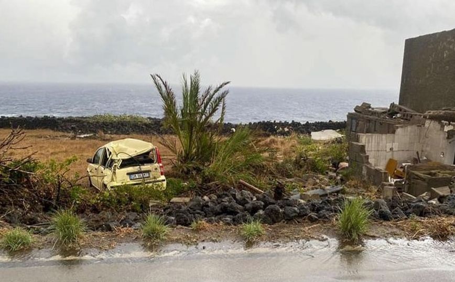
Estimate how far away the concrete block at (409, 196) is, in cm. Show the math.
Endpoints: (401, 193), (416, 199)
Real size ≈ 37.2 cm
Size in pixels = √((416 - 401)² + (199 - 193)²) = 16 px
Focal length ≈ 400 px
Depth = focal length × real size / size in pixels = 400 × 37.2 / 16 = 930.0 cm
